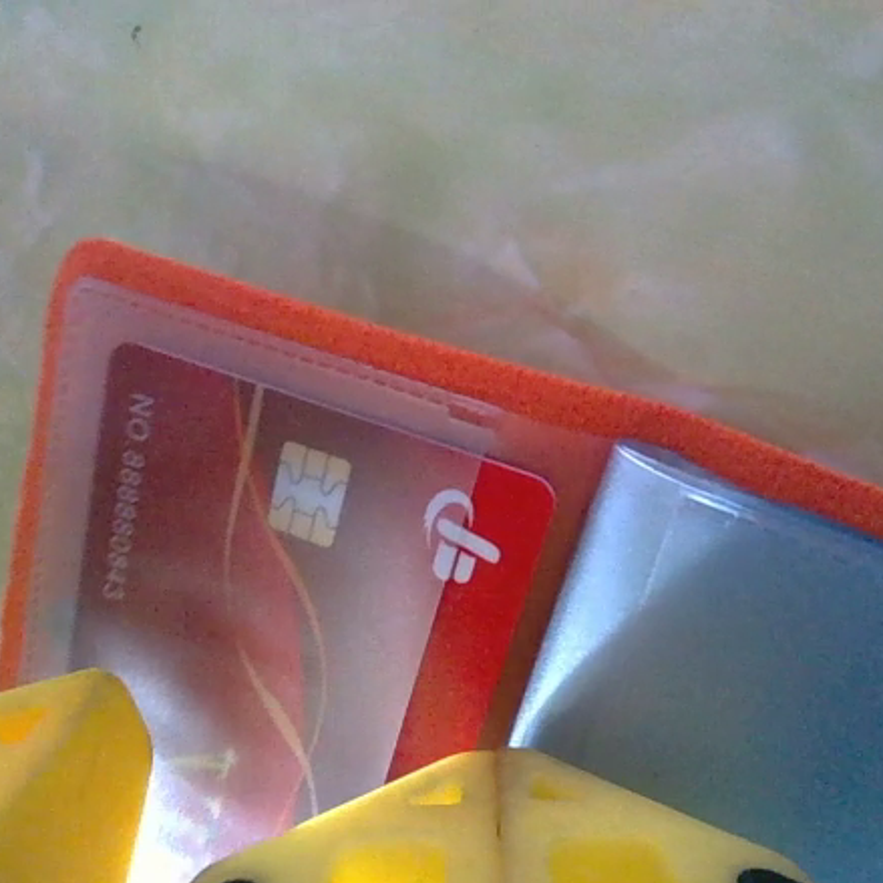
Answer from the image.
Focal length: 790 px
### Which way, right or left in the camera's view, would the white logo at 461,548 move if kicked on the side turned toward the red credit card at 308,572?
(A) left
(B) right
(B)

### If I drag the red credit card at 308,572 straight away from the white logo, which way does it move in the image, left or right?
(A) right
(B) left
(B)

